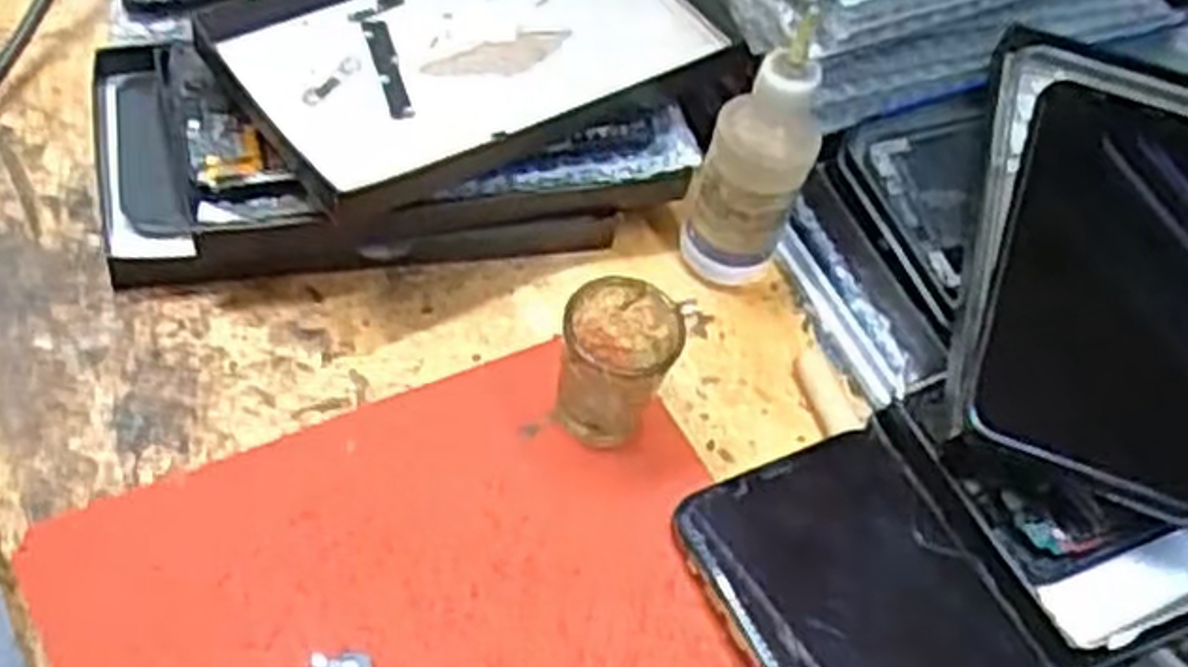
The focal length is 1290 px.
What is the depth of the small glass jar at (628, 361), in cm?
41.3
